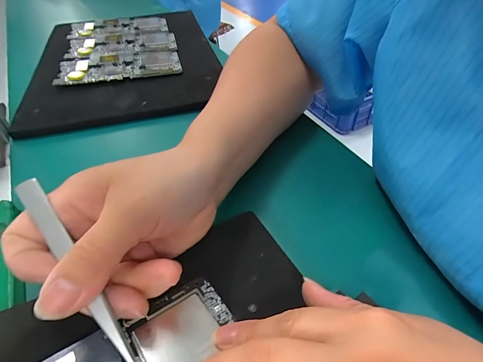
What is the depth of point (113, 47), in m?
0.45
